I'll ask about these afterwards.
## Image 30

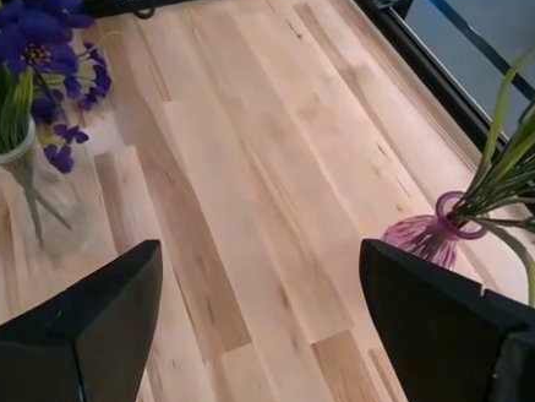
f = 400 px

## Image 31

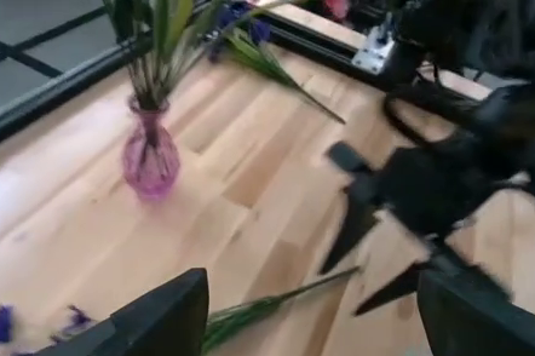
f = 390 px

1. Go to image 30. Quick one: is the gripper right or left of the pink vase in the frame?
Left.
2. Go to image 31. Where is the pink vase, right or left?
Left.
